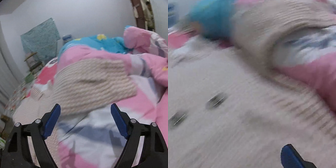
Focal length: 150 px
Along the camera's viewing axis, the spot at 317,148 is 21.2 centimeters out.
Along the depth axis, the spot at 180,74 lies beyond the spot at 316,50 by 5.7 centimeters.
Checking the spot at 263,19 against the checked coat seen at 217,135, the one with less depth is the checked coat seen at 217,135.
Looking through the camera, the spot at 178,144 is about 20.1 centimeters away.
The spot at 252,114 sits 25.7 centimeters from the camera.
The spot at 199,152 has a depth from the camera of 19.1 centimeters.
